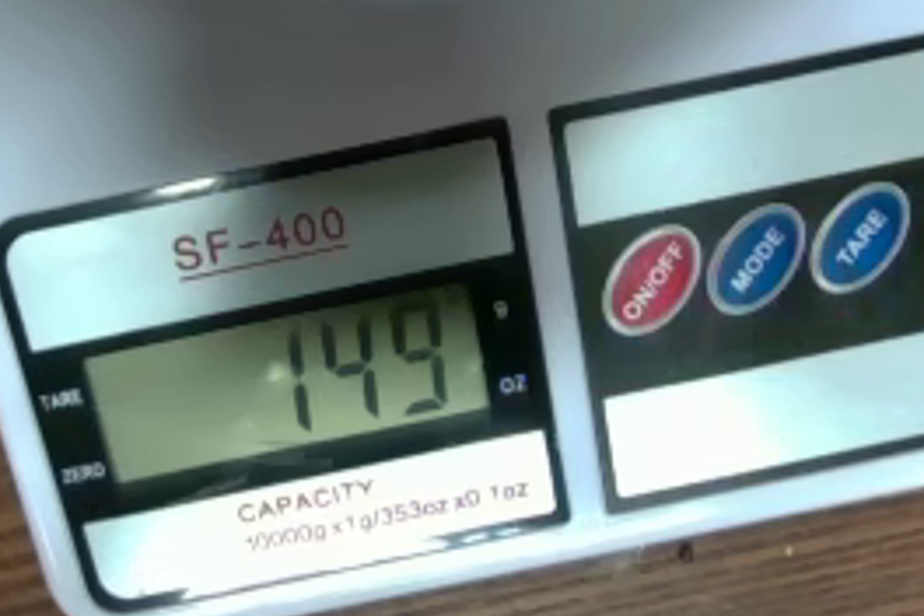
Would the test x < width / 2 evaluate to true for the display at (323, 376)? yes
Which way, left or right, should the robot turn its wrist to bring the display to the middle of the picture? left
